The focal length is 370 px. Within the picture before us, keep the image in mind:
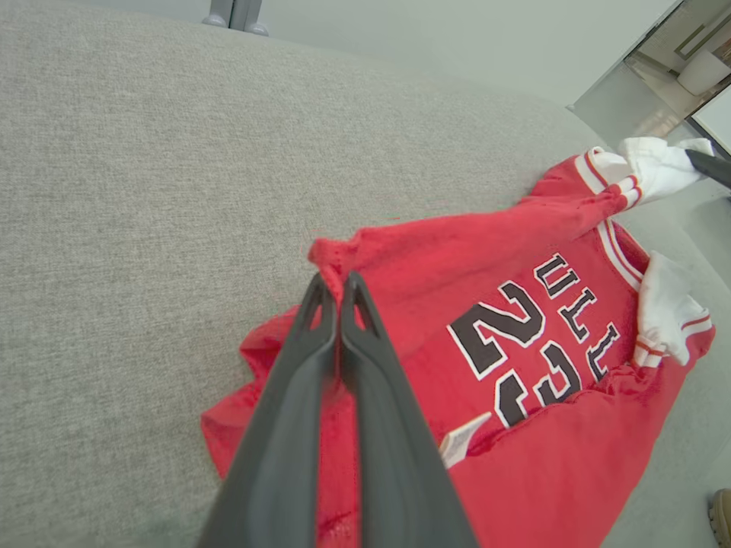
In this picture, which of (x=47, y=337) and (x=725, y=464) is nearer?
(x=47, y=337)

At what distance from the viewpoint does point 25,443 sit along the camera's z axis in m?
0.110

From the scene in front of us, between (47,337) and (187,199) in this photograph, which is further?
(187,199)

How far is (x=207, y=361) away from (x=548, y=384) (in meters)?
0.201

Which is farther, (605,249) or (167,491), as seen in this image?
(605,249)

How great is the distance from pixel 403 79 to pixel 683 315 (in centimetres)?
33.5

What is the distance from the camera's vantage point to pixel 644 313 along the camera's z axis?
308mm

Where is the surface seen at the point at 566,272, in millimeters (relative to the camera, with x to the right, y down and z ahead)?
(155, -2, 304)

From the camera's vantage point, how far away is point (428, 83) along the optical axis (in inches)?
16.19

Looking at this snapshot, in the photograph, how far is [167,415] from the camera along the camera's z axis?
134 mm

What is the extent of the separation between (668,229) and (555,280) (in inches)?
13.07

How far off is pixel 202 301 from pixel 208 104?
5.48 inches

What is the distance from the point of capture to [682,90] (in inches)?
144.48

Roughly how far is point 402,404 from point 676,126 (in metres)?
4.124

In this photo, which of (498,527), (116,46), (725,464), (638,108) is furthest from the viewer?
(638,108)

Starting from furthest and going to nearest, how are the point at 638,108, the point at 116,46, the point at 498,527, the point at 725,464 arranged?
1. the point at 638,108
2. the point at 725,464
3. the point at 116,46
4. the point at 498,527

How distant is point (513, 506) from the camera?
183 mm

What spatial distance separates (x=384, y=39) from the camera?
69.2cm

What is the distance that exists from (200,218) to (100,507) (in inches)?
4.94

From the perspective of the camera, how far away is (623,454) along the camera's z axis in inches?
9.25

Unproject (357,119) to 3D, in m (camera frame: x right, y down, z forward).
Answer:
(-0.006, -0.123, 0.289)

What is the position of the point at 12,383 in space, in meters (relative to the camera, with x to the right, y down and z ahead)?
(-0.122, 0.039, 0.115)

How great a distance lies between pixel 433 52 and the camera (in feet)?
2.508
